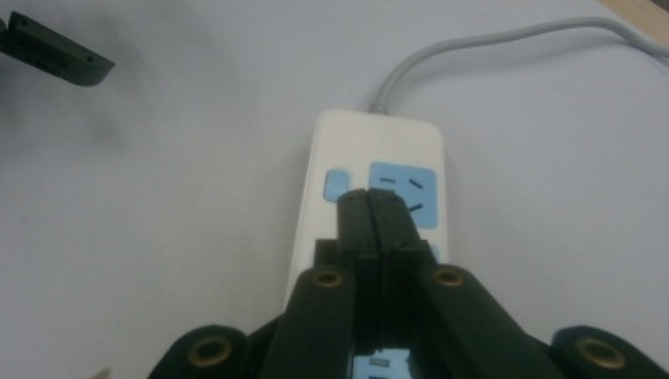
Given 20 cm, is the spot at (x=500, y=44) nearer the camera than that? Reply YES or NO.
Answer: NO
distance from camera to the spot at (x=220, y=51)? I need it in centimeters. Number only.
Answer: 25.5
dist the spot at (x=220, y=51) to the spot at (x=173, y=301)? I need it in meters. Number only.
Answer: 0.172
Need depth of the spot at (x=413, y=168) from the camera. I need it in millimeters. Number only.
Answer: 188
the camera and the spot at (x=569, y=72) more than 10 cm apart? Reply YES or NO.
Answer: YES
